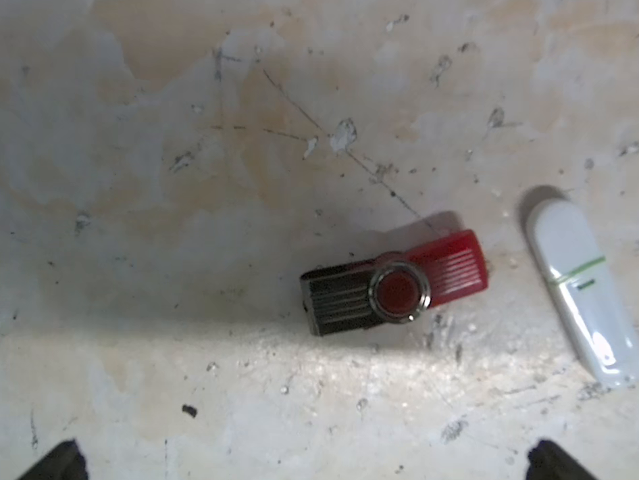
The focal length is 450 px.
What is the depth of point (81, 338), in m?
0.15
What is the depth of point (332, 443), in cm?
15.2
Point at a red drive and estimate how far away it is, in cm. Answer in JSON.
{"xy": [386, 289], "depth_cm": 13.4}
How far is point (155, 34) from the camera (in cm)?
13.8
